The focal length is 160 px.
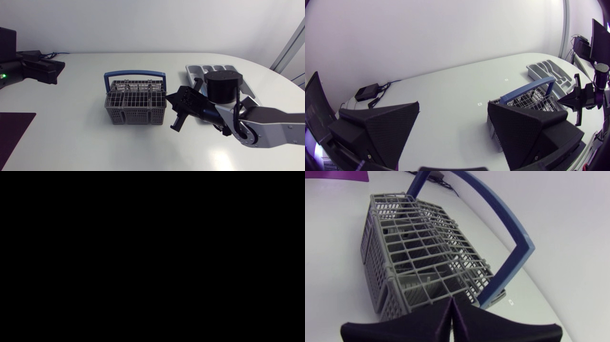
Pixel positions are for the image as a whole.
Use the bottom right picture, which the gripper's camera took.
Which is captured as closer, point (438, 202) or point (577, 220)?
point (577, 220)

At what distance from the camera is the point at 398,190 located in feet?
1.83

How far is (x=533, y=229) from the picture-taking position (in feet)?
2.05

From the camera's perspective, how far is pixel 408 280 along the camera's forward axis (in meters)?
0.13

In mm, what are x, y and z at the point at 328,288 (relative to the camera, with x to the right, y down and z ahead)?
(-202, 49, 180)

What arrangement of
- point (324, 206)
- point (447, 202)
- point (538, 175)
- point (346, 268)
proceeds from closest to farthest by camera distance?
1. point (346, 268)
2. point (324, 206)
3. point (538, 175)
4. point (447, 202)

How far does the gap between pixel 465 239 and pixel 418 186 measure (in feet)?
0.40

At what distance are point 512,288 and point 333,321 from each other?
1.586 feet

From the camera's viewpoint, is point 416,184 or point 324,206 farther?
point 324,206

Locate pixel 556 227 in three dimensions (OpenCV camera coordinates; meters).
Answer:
(0.410, -0.125, 0.550)

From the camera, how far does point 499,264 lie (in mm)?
555

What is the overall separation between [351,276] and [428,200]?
49.5 cm

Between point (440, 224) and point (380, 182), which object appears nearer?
point (440, 224)

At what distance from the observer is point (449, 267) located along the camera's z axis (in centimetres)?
16.5

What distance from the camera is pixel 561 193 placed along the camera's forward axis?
1.685ft

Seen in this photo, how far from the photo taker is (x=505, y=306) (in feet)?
1.29

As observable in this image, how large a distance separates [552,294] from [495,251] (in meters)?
0.32

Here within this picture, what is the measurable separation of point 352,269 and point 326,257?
0.197 feet

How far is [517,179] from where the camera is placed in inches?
25.63

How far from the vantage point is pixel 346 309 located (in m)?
0.18

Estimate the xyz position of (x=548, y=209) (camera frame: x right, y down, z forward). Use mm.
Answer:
(389, -204, 565)

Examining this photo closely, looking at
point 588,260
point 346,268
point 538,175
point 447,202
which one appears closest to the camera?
point 346,268

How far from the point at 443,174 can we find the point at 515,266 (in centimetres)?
103.6
